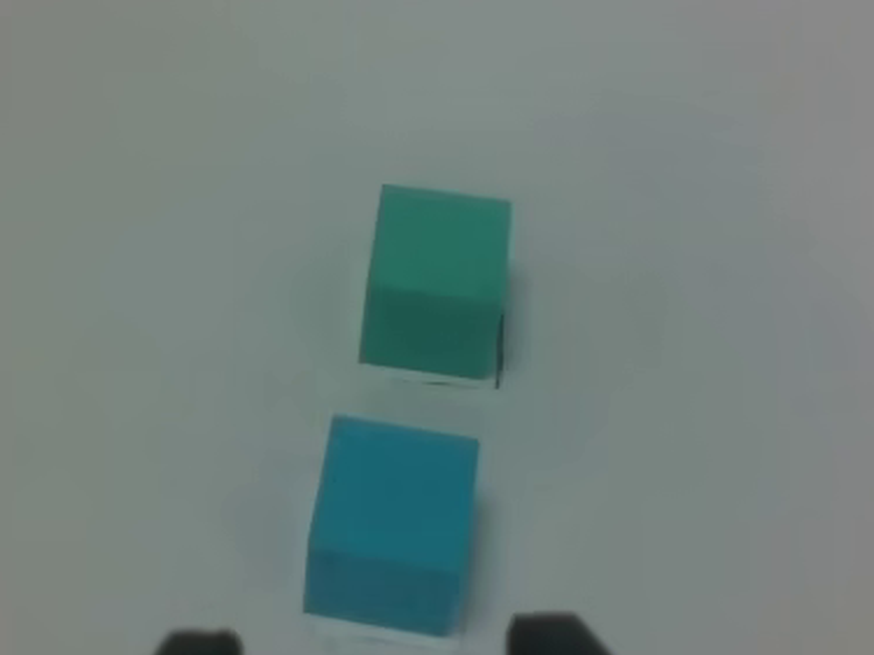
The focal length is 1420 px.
The teal-green cube at (437, 278) is at a depth of 16 inches.
The camera is separated from the blue cube at (392, 523) by 14 inches.
